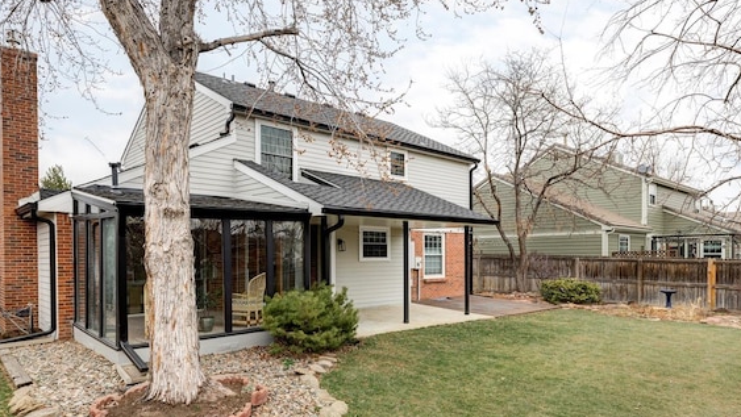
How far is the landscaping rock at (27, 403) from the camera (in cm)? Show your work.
Edges: (9, 404), (42, 404)
Actual size ≈ 36.3 cm
Apparent size = 42 - 9 = 33 px
Focal length ≈ 440 px
Depth = focal length × actual size / apparent size = 440 × 36.3 / 33 = 484.0 cm
